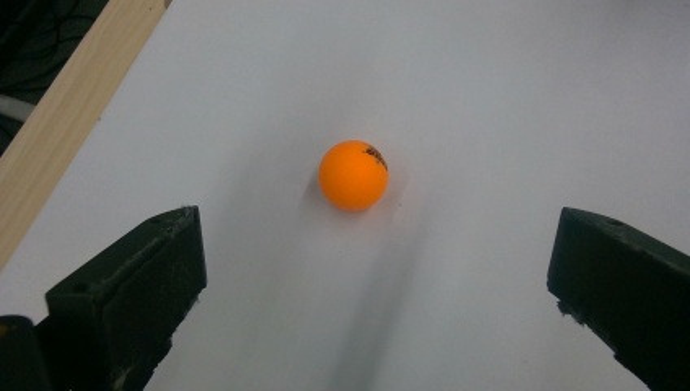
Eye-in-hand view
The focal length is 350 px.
[INFO] viewer distance to pixel [77, 155]: 28.2cm
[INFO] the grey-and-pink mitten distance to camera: not visible
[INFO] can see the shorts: no
[INFO] the ball at [352, 175] / pixel [484, 85] distance: 12.0cm
